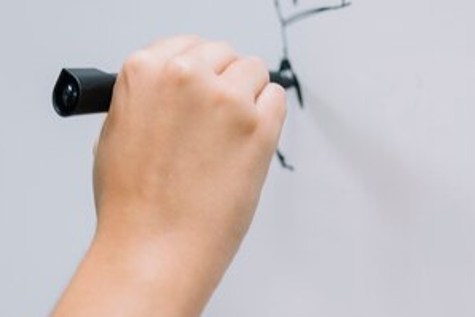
* **the black marker at [101, 86] distance from viewpoint:** 48.8 centimeters
* **the spot at pixel [353, 225] distance from viewpoint:** 57.2 centimeters
* **the spot at pixel [26, 99] distance from viewpoint:** 64.3 centimeters
* **the spot at pixel [391, 301] distance from viewpoint:** 56.5 centimeters
* **the spot at pixel [88, 82] distance from viewpoint:** 48.1 centimeters
* **distance between the black marker at [101, 86] and the spot at pixel [353, 225]:** 16.2 centimeters
